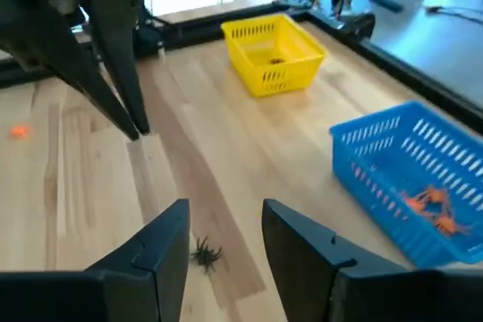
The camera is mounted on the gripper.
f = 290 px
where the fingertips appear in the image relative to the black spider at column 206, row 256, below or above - Above.
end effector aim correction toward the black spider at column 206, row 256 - 7 millimetres to the left and 122 millimetres down.
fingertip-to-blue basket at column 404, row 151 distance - 307 millimetres.
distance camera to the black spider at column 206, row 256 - 269 millimetres.
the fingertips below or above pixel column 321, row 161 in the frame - Below.
